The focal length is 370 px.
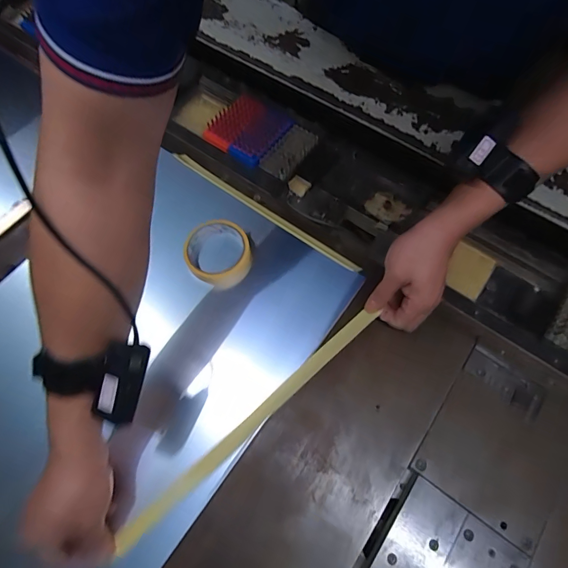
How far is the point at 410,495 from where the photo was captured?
42.0 cm

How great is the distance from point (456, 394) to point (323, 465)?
0.189 m

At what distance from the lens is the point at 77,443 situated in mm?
325

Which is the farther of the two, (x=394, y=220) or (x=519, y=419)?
(x=394, y=220)

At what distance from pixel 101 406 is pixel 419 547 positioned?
365 millimetres

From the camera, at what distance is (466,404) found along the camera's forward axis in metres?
0.459

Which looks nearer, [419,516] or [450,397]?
[419,516]

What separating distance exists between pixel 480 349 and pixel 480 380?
4.1 centimetres

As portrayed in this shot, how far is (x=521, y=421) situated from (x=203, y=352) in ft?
1.568

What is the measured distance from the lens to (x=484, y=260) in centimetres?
56.8

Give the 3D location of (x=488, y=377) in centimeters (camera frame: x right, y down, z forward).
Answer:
(26.3, 12.0, 47.2)

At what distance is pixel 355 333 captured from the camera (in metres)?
0.455

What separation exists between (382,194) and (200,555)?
20.73 inches

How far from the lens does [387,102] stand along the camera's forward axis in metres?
0.574

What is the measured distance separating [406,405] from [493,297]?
0.727 feet

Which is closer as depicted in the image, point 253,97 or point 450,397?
point 450,397

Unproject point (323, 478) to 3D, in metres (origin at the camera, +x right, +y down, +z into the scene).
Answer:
(0.046, 0.225, 0.424)

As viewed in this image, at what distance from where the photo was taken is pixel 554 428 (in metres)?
0.458

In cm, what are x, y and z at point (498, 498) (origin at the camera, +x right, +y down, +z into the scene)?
(24.5, 24.5, 41.9)

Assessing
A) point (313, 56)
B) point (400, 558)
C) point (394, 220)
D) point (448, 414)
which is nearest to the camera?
point (400, 558)

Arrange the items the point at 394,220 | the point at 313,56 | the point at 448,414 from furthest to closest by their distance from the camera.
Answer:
1. the point at 313,56
2. the point at 394,220
3. the point at 448,414

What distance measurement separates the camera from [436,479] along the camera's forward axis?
1.395ft

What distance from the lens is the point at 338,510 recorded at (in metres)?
0.413
